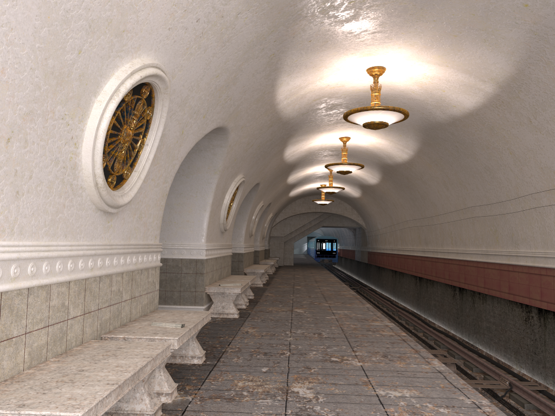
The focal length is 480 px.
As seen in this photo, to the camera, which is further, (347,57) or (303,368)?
(347,57)

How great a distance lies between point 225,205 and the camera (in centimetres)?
917

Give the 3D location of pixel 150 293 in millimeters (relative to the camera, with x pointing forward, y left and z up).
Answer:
(5036, 1332, -894)

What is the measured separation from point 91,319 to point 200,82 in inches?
98.8

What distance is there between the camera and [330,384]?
4.31 metres

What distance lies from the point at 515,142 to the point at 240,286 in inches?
200

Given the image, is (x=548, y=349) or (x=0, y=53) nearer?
(x=0, y=53)

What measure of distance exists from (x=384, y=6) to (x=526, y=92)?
246cm

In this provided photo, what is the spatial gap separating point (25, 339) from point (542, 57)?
5.97 meters

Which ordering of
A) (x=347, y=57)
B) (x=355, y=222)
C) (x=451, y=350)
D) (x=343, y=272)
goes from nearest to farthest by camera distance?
(x=347, y=57) < (x=451, y=350) < (x=355, y=222) < (x=343, y=272)

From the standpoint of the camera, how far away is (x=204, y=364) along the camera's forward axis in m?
4.94

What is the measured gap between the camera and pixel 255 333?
6.67 meters

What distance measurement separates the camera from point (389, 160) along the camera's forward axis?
44.3 ft

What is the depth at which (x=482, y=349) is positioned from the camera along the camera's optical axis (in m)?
10.6

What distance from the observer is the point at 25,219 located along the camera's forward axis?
2.68m

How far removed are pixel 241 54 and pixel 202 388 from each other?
337 centimetres

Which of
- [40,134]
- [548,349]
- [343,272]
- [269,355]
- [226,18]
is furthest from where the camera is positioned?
[343,272]

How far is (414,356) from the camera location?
217 inches

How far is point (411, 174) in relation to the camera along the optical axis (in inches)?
525

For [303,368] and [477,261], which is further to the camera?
[477,261]

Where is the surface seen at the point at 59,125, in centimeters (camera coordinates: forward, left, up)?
(287, 130, 49)

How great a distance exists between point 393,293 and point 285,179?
300 inches

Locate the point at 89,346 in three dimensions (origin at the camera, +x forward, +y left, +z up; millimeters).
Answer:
(3347, 1308, -968)
